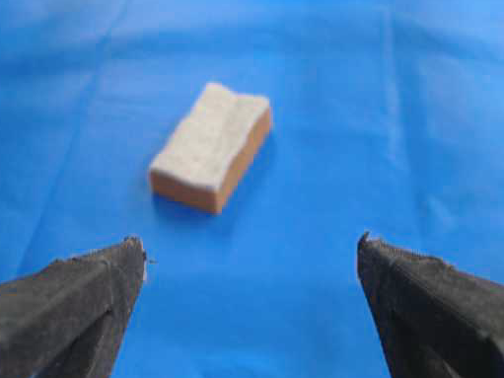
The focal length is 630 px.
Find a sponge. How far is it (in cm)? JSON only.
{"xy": [212, 146], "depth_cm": 45.2}
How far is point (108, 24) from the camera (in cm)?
62.7
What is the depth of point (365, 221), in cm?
44.7
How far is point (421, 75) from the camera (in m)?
0.573
